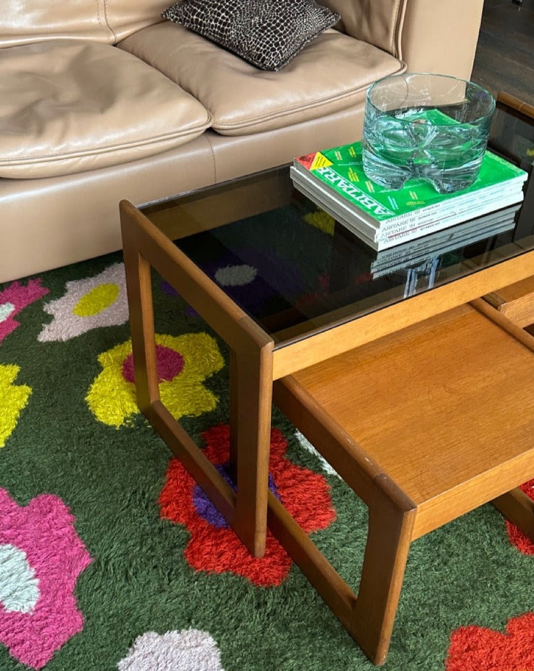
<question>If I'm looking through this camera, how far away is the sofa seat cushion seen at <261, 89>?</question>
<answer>Approx. 2.48 metres.</answer>
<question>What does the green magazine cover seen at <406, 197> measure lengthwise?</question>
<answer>Approx. 0.36 metres.</answer>
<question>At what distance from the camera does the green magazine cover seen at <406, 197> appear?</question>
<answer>Approx. 1.91 metres.</answer>
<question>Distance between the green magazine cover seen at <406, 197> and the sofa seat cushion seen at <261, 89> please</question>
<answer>Approx. 0.69 metres.</answer>
